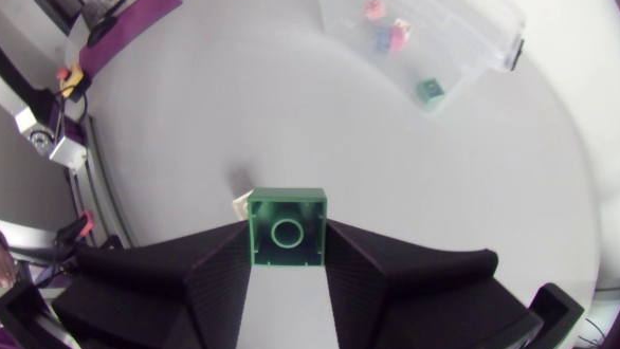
- what is distance of the green brick at (288, 228) to the camera
In millimeters, please. Roughly is fine. Number only.
= 101
- Okay, pixel (402, 244) versus pixel (367, 180): which one's closer to the camera?
= pixel (402, 244)
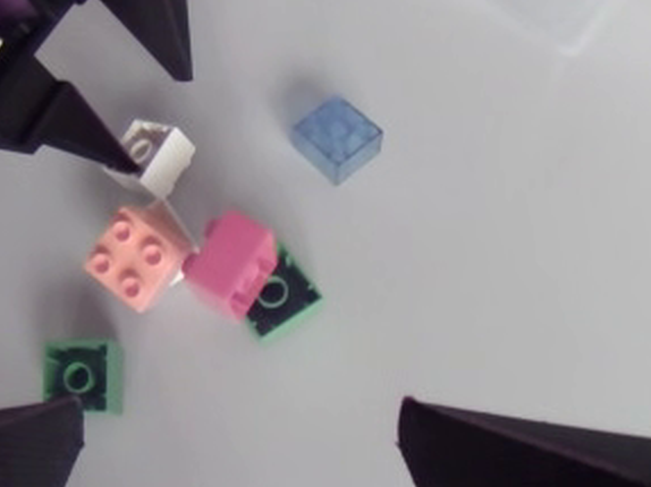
- what is distance of pixel (320, 243) to the camera
In millimeters, please. Roughly is fine. Number only.
= 243
- Okay, pixel (631, 354) versus pixel (305, 55): which one's closer to the camera?
= pixel (631, 354)
